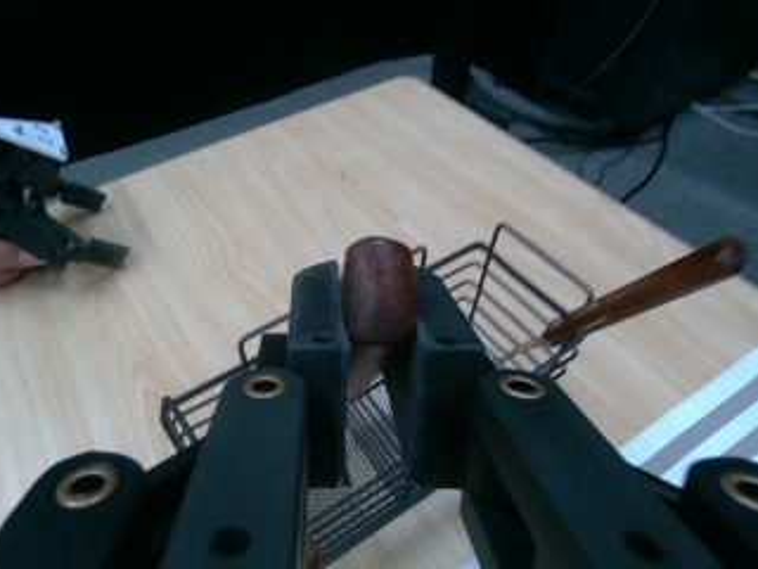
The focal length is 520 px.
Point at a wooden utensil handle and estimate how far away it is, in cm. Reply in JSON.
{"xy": [716, 261], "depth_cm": 18.6}
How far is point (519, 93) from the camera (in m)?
1.776
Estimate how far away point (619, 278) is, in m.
0.445
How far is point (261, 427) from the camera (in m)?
0.063
